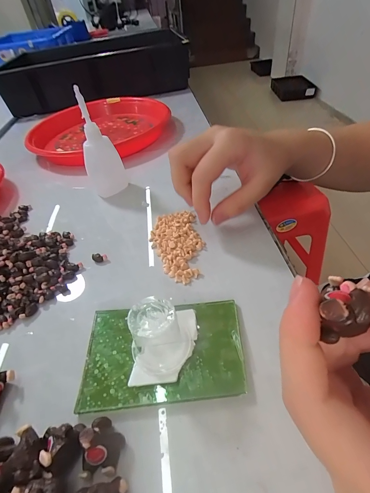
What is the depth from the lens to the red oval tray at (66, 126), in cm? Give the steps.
Edge pixels: (24, 145), (171, 117)
Physical size across the line of sight ≈ 26.0 cm
Size in the image = sqrt((171 - 24)^2 + (145 - 117)^2) = 150 px
Focal length ≈ 270 px
Depth = focal length * physical size / size in the image = 270 * 26.0 / 150 = 46.8 cm
